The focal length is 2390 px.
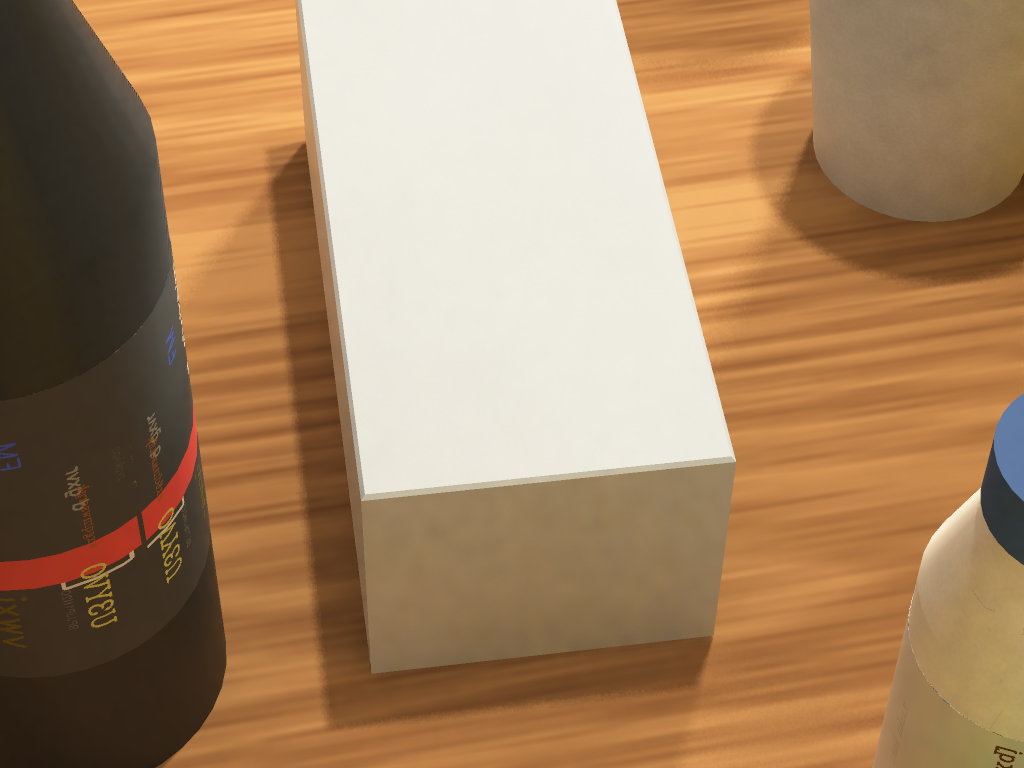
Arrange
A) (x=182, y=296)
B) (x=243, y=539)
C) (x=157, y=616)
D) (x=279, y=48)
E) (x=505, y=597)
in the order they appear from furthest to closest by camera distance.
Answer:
(x=279, y=48)
(x=182, y=296)
(x=243, y=539)
(x=505, y=597)
(x=157, y=616)

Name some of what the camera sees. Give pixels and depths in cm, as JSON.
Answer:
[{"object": "box", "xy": [509, 333], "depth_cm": 45.7}]

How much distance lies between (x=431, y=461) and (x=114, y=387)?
0.247 feet

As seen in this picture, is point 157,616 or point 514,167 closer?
point 157,616

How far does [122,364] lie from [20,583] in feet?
0.161

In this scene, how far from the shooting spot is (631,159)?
1.604 feet

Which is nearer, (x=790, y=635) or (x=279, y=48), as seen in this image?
(x=790, y=635)

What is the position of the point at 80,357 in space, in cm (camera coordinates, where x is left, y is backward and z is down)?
(6.7, -37.0, -0.4)

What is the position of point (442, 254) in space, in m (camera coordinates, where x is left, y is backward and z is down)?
(0.014, -0.471, -0.025)

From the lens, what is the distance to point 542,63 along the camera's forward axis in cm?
50.8

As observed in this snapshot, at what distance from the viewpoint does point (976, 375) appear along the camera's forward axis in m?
0.528

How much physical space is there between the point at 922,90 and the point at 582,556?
0.140 m

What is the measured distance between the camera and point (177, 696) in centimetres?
45.1

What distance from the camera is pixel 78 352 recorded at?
36.9 cm

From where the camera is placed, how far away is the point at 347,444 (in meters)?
0.480

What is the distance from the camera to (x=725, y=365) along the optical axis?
0.529 m

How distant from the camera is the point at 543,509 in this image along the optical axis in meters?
0.441
